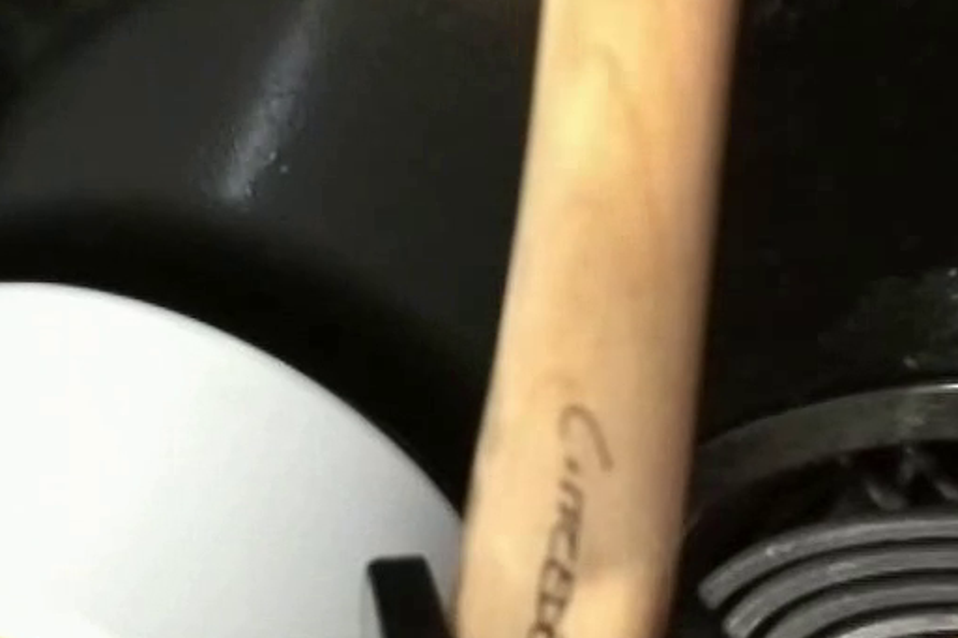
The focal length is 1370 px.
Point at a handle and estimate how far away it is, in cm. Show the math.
Pixel: (599, 345)
Edge pixels: (499, 328), (699, 354)
Span in pixels = √((699 − 499)² + (354 − 328)²) = 202 px
Actual span ≈ 2.1 cm
Depth = focal length × actual span ÷ span in pixels = 1370 × 2.1 ÷ 202 = 14.2 cm
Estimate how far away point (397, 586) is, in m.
0.162
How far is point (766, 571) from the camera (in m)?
0.354
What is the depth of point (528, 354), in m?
0.144
